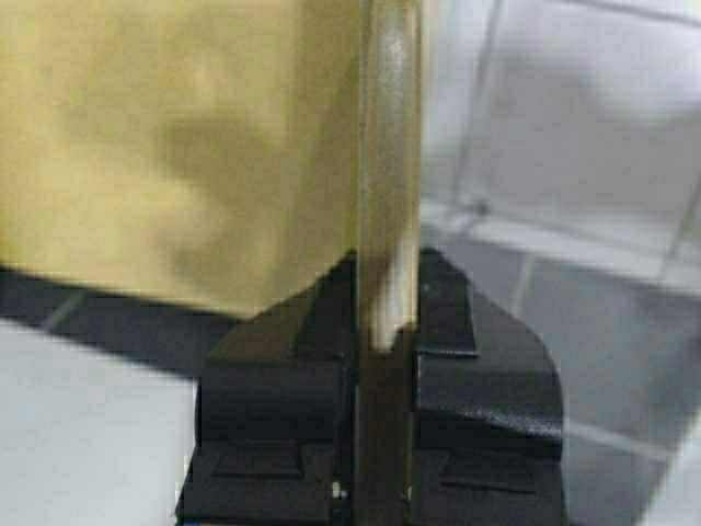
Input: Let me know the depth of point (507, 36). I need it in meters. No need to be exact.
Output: 0.79 meters
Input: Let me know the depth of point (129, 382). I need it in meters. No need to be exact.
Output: 1.03 meters
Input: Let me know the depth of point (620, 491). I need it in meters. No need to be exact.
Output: 1.10 meters
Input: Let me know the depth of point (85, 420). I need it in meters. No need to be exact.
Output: 0.97 meters
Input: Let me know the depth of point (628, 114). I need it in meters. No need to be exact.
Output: 0.80 meters
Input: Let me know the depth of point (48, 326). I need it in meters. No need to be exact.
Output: 1.06 meters
